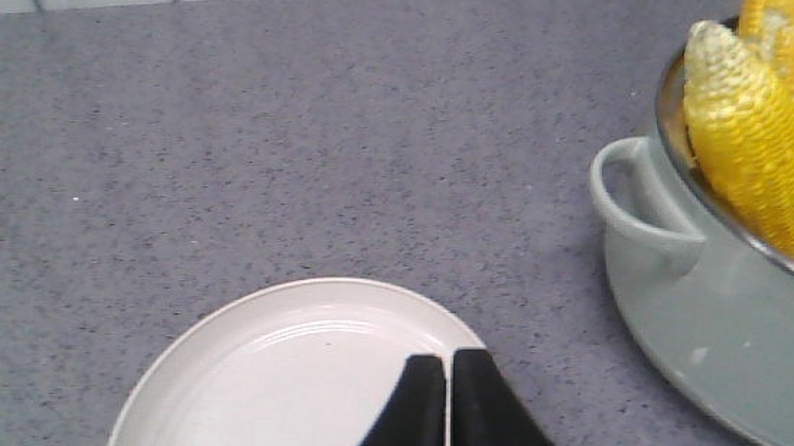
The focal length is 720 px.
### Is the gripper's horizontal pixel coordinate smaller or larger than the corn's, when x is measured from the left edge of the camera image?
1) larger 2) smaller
2) smaller

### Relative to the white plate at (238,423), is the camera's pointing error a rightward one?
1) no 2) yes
2) yes

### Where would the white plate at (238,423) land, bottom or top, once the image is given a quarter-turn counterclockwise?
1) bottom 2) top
1) bottom

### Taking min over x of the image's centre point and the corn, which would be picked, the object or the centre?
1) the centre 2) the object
1) the centre

